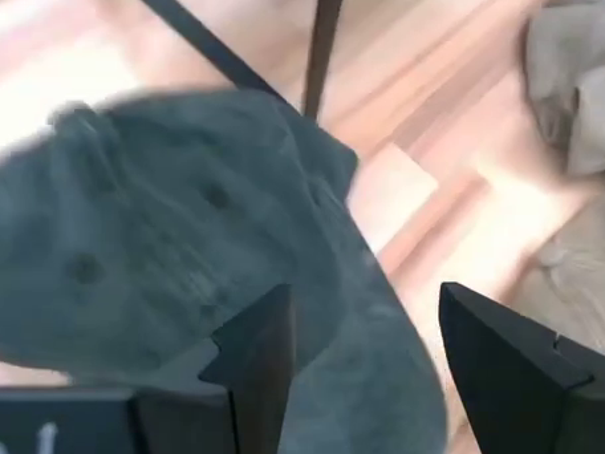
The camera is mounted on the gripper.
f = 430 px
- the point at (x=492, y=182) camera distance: 26.3 cm
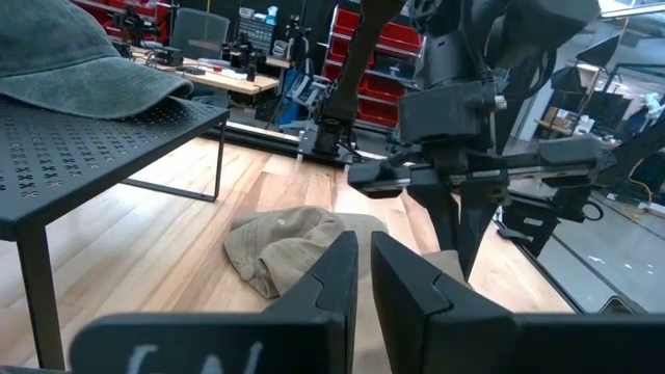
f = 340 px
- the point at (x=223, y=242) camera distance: 38.6 cm
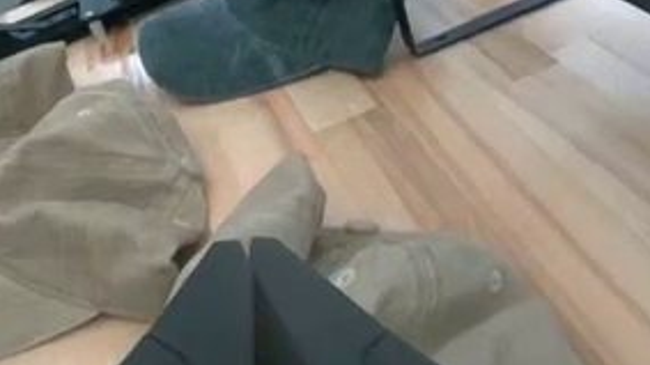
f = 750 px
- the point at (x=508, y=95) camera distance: 43.3 cm
